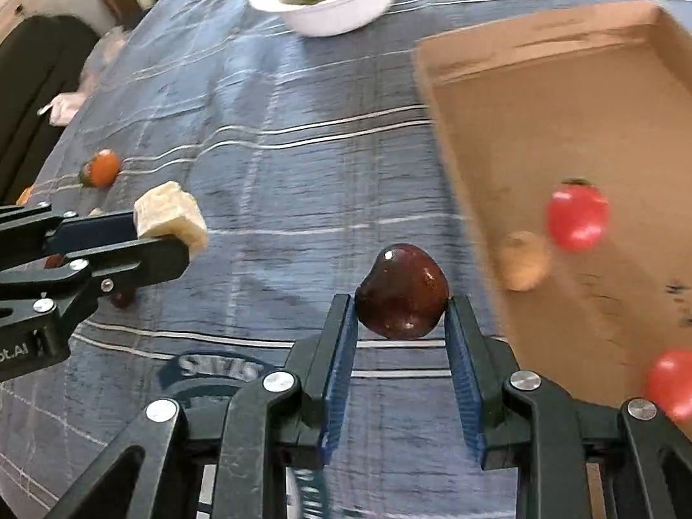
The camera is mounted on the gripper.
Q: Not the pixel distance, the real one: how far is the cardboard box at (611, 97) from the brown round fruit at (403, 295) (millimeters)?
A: roughly 217 mm
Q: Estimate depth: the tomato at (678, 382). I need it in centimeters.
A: Approximately 12.3 cm.
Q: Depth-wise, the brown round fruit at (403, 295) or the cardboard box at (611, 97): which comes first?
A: The brown round fruit sits closer.
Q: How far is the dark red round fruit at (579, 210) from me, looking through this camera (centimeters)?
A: It's 17.4 cm away.
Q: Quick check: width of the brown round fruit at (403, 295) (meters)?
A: Probably around 0.025 m.
